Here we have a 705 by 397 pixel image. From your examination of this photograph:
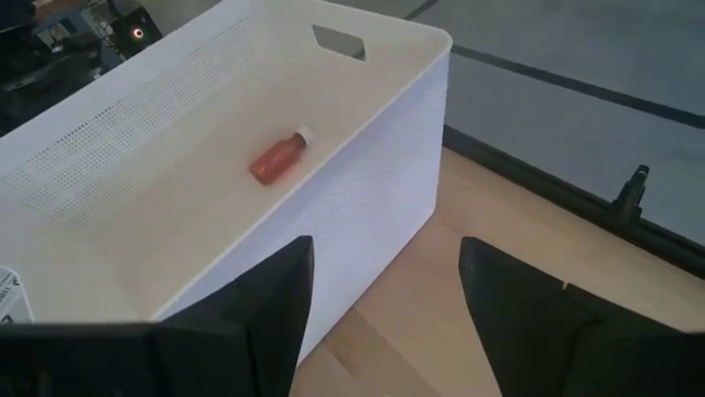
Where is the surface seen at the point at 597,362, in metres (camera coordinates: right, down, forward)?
(0.038, 0.025, 0.054)

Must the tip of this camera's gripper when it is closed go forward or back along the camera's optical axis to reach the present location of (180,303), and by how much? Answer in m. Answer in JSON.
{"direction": "forward", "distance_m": 0.081}

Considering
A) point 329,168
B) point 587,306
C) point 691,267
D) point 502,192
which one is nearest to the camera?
point 587,306

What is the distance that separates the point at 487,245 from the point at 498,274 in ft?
0.06

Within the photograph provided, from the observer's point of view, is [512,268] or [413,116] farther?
[413,116]

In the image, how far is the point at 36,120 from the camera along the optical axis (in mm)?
342

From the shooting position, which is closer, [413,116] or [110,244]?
[413,116]

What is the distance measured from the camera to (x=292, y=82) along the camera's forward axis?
19.66 inches

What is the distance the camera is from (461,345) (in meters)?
0.34

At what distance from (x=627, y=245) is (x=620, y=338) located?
0.39 m

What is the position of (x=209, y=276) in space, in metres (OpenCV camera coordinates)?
(-0.078, 0.042, 0.196)

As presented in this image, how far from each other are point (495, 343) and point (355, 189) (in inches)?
7.20

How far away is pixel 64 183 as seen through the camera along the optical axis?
1.249 feet

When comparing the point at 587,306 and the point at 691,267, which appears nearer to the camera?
the point at 587,306

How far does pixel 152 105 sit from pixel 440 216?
0.36 m

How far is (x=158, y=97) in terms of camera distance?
1.341 feet

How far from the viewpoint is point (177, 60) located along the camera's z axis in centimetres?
40.6

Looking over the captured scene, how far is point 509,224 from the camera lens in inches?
15.95

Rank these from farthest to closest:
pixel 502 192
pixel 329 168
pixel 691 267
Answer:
1. pixel 502 192
2. pixel 691 267
3. pixel 329 168

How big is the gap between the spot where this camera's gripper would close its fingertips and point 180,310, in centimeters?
14.0

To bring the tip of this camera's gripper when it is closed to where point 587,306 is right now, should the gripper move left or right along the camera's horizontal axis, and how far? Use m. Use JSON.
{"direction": "right", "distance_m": 0.032}

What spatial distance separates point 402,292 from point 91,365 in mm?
368

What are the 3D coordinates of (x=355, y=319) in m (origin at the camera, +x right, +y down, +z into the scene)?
(0.004, 0.127, 0.378)

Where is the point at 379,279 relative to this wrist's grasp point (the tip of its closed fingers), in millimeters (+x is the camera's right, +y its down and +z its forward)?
(20, 71, 290)

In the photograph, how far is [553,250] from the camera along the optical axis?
1.230 feet

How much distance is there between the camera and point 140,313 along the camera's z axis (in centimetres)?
42.5

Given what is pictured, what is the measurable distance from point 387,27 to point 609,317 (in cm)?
30.1
